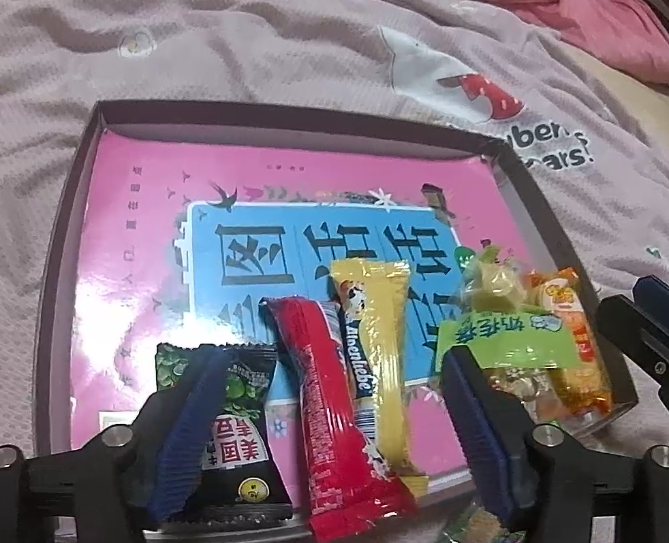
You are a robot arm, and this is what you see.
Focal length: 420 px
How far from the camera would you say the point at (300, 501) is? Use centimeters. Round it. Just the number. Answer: 15
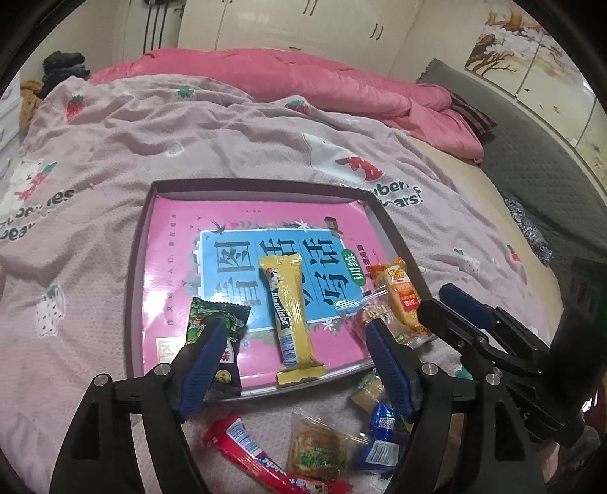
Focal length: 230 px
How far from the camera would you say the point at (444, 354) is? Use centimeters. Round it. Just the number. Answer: 23
